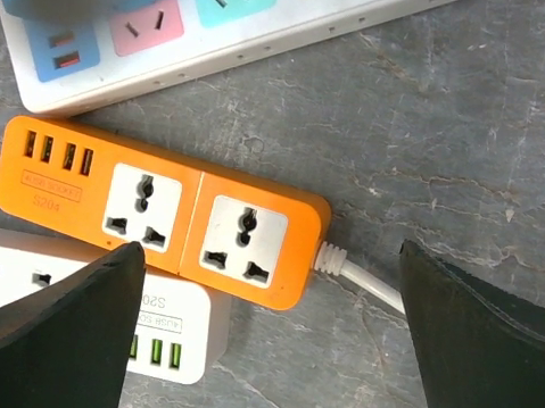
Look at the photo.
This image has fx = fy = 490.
sensor-to-white USB strip @ (7, 283) distance	24.4 cm
the orange power strip @ (159, 206)–the surface at (299, 241) distance	6.5 cm
the orange power strip @ (159, 206) depth (from camera)	22.0 cm
